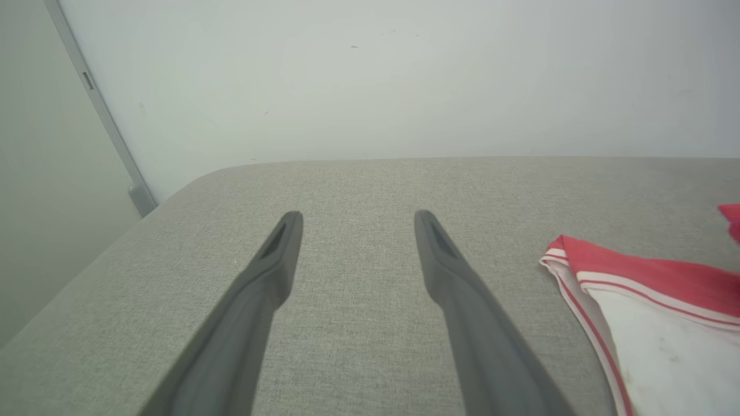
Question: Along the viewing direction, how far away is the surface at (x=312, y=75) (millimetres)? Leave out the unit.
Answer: 578

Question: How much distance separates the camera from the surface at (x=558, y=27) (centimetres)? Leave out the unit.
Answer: 48.7

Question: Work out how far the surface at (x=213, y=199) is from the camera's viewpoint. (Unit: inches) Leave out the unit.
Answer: 15.6

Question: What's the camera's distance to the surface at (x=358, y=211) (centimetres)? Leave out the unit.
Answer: 33.1

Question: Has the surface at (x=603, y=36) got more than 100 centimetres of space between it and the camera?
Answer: No

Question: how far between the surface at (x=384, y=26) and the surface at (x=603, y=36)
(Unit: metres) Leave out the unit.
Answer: 0.396

